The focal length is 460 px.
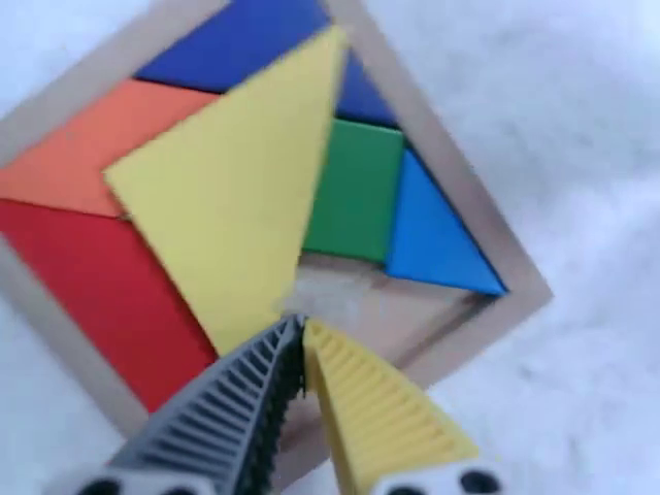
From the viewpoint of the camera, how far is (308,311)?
132 millimetres

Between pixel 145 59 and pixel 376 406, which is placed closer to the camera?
pixel 376 406

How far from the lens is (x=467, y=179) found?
124 mm

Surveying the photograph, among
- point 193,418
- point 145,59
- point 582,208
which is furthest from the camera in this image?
point 582,208

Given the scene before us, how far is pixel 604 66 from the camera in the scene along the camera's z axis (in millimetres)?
133

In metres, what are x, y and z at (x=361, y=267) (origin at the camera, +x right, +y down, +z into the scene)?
(0.009, 0.006, 0.131)

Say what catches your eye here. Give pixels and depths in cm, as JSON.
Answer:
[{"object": "lighter blue triangle", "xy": [433, 237], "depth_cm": 12.5}, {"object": "yellow triangle", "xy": [228, 206], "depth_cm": 12.0}, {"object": "square wooden tray", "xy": [469, 206], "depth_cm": 12.5}]

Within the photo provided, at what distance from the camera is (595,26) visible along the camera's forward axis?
131mm

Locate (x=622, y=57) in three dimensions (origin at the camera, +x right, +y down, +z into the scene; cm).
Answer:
(8.3, -5.4, 13.2)

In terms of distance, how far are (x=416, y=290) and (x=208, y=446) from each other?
72 millimetres

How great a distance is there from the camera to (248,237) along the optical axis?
0.122m

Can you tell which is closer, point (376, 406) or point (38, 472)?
point (376, 406)

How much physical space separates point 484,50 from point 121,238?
11.1 centimetres

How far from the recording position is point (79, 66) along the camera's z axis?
11.6 cm

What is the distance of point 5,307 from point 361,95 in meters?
0.113

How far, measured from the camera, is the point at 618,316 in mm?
141

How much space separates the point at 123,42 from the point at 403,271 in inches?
3.60

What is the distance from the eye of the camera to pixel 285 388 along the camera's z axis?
10.9 cm
